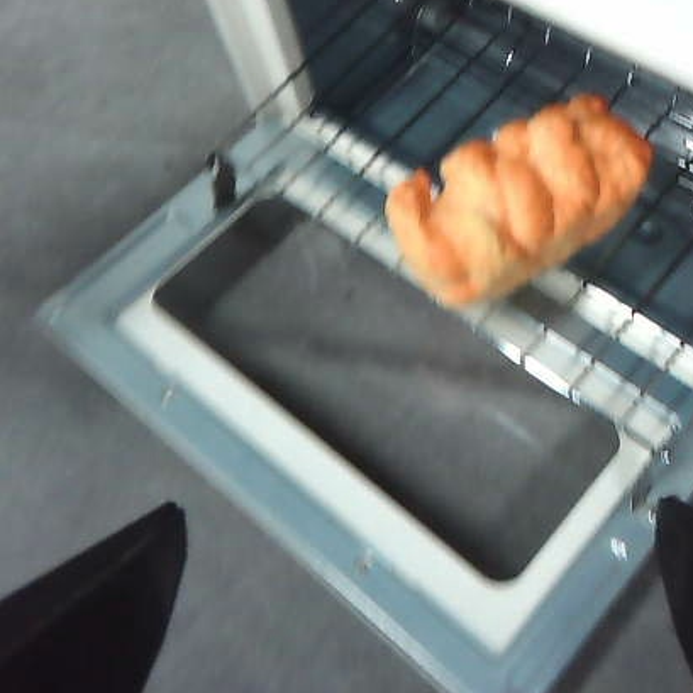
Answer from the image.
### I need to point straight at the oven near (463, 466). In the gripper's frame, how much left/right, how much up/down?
right 21 mm, down 118 mm

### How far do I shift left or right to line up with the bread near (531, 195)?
right 42 mm

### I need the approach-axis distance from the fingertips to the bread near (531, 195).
182 mm

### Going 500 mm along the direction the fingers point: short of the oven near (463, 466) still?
no

